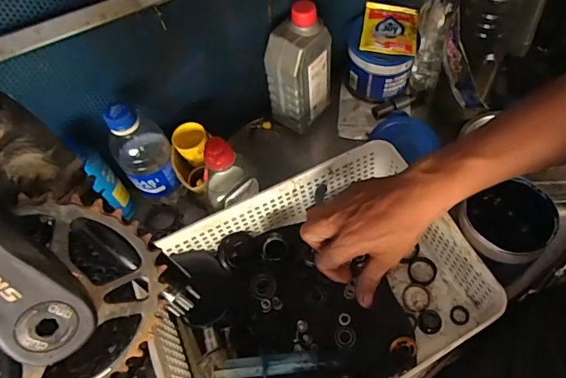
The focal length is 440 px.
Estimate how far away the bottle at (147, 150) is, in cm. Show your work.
Edges: (110, 104), (171, 196)
Physical size ≈ 13.4 cm
Apparent size = √((171 - 110)² + (196 - 104)²) = 110 px
Depth = focal length × physical size / apparent size = 440 × 13.4 / 110 = 53.6 cm
